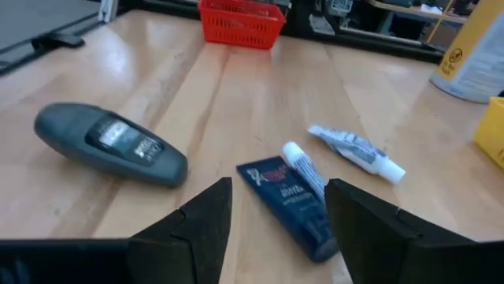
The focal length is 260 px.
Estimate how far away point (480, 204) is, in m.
0.241
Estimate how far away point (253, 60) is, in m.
0.427
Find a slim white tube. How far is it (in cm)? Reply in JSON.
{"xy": [356, 152], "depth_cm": 24.8}
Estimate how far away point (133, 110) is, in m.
0.270
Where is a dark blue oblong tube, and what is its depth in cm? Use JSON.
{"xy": [290, 206], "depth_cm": 17.7}
